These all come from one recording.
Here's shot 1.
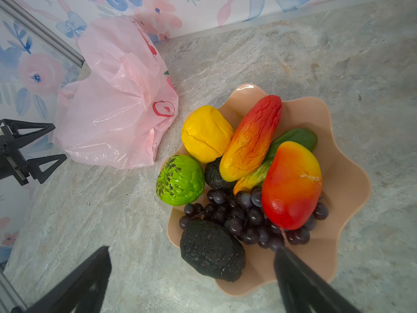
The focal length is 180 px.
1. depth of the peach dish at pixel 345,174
20.1 centimeters.
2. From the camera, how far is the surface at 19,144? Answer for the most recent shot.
31.1 centimeters.
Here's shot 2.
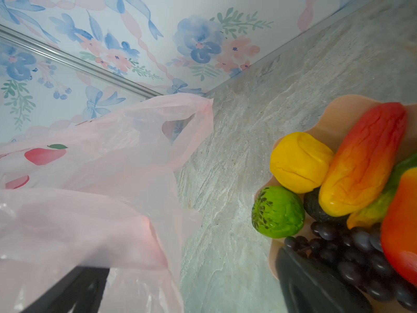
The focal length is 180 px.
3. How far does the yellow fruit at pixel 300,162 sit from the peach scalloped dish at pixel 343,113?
8.3 centimeters.
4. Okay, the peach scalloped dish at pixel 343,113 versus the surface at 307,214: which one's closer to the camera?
The peach scalloped dish at pixel 343,113.
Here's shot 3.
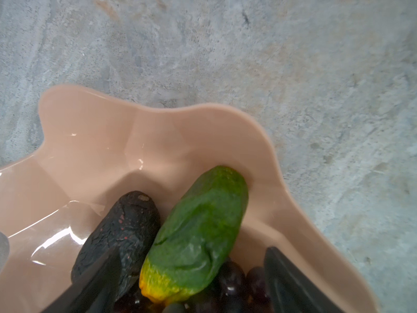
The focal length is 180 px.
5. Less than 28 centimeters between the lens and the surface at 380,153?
Yes.
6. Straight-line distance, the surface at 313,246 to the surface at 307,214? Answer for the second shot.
4.8 centimeters.
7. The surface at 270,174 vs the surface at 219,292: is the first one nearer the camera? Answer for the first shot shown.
Yes.
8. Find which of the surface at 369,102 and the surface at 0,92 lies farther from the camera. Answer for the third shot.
The surface at 0,92.
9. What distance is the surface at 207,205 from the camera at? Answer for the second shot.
54.0 centimeters.
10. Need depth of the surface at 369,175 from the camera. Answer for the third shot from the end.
24.2 centimeters.
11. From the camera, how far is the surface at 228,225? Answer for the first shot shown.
21.5 centimeters.
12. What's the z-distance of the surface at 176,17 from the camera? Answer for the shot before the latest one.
42.8 centimeters.
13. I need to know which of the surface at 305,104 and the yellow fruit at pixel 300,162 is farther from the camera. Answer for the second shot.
The surface at 305,104.
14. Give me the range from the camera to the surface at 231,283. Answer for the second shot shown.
39.8 centimeters.
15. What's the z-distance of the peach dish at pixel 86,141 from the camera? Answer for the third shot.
11.7 centimeters.
